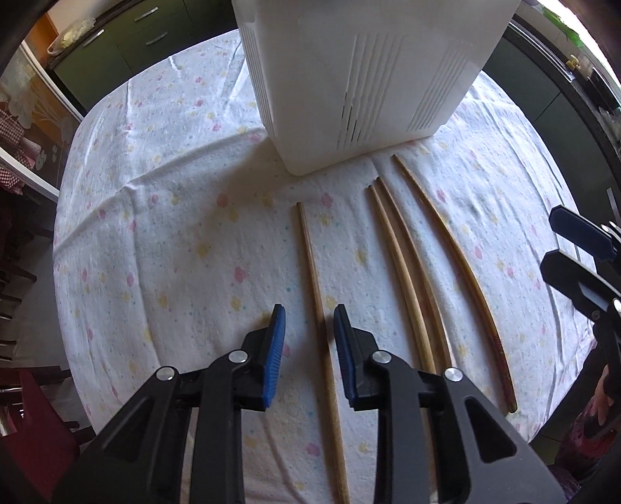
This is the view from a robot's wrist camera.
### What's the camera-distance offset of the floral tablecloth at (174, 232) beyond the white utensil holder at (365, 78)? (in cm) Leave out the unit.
6.1

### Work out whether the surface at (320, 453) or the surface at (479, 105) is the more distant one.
surface at (479, 105)

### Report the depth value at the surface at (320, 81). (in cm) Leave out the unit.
7.7

